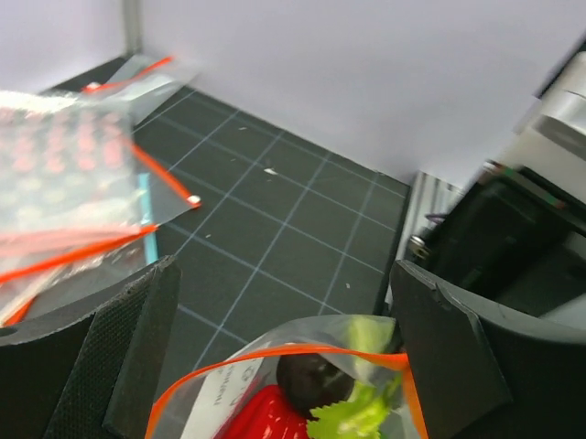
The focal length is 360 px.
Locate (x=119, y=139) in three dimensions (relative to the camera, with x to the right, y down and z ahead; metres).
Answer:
(-0.296, -0.139, 0.606)

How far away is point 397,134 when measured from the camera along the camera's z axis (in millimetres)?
752

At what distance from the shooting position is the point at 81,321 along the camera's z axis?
8.0 cm

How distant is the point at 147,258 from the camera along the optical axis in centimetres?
48.3

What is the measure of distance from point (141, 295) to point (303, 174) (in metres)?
0.593

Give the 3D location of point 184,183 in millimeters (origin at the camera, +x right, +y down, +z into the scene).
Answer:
(-181, -63, 594)

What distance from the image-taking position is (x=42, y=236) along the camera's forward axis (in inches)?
18.07

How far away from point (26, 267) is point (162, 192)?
206mm

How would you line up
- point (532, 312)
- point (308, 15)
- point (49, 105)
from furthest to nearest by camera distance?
point (308, 15) > point (49, 105) > point (532, 312)

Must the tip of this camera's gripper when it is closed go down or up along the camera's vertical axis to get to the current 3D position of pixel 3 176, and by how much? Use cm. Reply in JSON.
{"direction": "up", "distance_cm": 8.1}

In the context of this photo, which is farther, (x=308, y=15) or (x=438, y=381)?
(x=308, y=15)

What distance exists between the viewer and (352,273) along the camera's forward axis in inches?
21.97

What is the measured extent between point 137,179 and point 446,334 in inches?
22.05

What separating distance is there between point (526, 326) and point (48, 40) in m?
0.845

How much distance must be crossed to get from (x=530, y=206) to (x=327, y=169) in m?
0.573

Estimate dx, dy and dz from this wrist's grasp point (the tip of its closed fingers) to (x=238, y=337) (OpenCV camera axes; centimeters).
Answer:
(-6.6, 12.6, 29.8)

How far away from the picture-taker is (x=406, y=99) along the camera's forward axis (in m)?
0.697

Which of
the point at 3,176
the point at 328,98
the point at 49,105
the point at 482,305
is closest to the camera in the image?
the point at 482,305

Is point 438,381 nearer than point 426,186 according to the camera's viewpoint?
Yes

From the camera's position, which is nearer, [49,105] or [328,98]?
[49,105]

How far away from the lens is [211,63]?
80.6 cm

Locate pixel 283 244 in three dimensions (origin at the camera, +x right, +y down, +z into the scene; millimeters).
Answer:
(-16, 36, 563)

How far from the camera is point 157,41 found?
2.696 feet

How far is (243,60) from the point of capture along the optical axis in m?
0.772

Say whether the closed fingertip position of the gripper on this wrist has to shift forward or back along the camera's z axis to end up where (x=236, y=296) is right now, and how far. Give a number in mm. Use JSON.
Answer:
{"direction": "forward", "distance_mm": 334}

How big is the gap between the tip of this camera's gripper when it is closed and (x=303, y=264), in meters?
0.401

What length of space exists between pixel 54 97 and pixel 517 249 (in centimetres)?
72.7
